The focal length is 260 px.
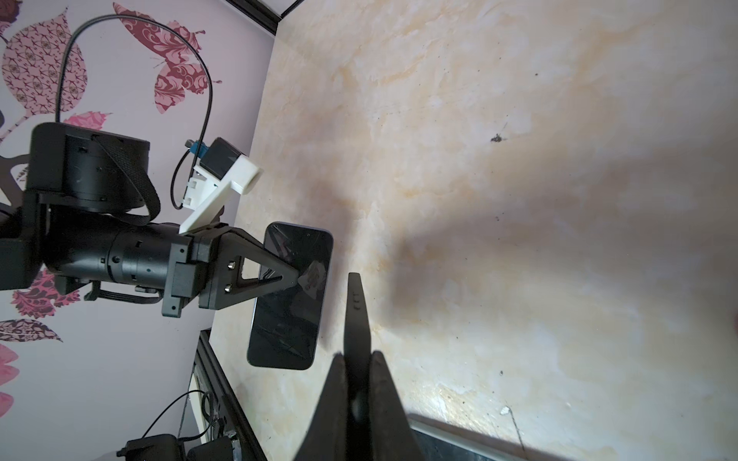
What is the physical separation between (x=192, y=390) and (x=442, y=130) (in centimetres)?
70.7

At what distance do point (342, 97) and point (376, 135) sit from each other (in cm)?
10.3

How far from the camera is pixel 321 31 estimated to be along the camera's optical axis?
0.438m

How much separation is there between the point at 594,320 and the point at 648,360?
0.024 m

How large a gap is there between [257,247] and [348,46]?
0.970ft

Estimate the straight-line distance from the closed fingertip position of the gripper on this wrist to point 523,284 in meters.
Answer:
0.139

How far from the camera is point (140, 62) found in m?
0.504

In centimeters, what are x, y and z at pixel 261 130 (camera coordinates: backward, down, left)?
(-56.0, -18.1, 20.9)

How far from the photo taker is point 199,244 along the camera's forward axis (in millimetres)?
219

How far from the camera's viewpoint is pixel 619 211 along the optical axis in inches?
5.80

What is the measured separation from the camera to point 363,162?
310 mm

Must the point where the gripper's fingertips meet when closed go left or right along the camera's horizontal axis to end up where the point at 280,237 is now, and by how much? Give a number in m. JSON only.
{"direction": "left", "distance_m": 0.081}

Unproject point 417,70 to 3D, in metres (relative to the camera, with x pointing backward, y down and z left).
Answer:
(-0.272, -0.147, -0.062)

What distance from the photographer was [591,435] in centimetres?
14.1

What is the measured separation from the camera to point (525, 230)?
179 mm

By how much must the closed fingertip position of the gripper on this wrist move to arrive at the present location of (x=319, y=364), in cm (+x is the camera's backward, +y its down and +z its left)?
(-21.4, 11.2, 4.6)

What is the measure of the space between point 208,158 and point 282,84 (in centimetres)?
34.5

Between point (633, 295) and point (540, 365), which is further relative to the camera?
point (540, 365)

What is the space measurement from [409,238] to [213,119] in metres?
0.570

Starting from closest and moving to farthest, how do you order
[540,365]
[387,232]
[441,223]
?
[540,365]
[441,223]
[387,232]

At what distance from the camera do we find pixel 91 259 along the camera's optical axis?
0.219 m

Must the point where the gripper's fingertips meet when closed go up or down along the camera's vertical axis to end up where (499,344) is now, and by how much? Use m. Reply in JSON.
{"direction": "down", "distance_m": 0.031}

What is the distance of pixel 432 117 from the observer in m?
0.249

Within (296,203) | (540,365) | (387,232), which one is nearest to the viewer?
(540,365)

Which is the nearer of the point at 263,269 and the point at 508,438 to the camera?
the point at 508,438

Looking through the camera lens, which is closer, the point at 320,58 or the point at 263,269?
the point at 263,269

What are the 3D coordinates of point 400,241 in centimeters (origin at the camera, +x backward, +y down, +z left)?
(-25.2, 2.1, -4.1)
